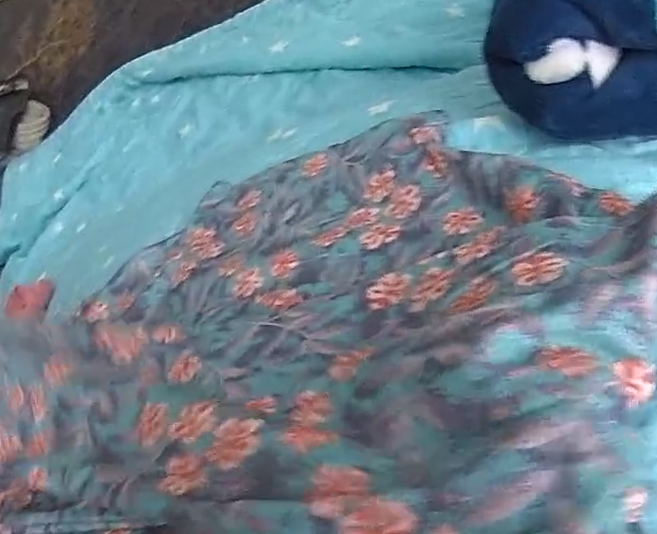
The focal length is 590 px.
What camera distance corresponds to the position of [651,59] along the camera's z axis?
240mm

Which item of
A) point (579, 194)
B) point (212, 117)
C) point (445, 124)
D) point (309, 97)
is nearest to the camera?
point (579, 194)

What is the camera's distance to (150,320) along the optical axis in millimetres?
351

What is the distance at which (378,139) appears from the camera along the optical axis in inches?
13.82

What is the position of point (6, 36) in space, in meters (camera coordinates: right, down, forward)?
(-0.814, -0.629, 1.252)

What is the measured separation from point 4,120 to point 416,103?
1061 mm

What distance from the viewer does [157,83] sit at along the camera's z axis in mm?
945

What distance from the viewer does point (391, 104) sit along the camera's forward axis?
16.97 inches

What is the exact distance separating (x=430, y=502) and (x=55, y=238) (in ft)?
2.908

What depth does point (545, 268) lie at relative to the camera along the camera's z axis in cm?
20.3

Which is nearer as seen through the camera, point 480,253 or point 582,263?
point 582,263

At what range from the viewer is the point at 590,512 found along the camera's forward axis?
128 mm

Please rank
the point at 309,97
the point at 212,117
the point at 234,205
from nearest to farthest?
the point at 234,205 < the point at 309,97 < the point at 212,117

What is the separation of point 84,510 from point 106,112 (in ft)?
3.023

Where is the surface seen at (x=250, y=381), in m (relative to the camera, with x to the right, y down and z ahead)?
(-0.034, 0.048, 0.248)

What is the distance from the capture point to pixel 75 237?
2.760 ft

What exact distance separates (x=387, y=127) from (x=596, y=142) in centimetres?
12.6

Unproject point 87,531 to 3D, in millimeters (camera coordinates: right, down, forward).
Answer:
(-119, 117, 243)

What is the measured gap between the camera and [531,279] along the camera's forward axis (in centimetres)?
20.1

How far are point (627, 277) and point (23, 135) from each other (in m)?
1.274

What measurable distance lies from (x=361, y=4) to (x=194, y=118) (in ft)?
0.925

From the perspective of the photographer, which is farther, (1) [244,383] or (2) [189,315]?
(2) [189,315]

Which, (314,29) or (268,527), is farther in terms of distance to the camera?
(314,29)
